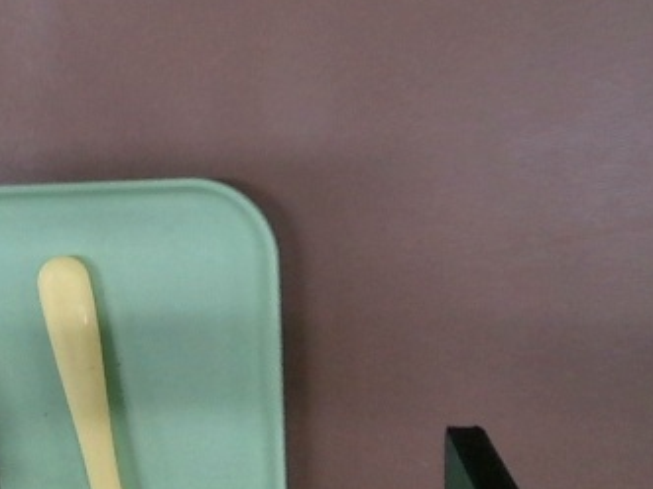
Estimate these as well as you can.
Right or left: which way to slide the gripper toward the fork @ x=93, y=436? left
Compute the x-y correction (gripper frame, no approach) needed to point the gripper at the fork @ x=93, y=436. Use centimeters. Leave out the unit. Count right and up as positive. (-6.3, -7.2)
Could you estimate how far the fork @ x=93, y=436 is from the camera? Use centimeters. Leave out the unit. 31.7
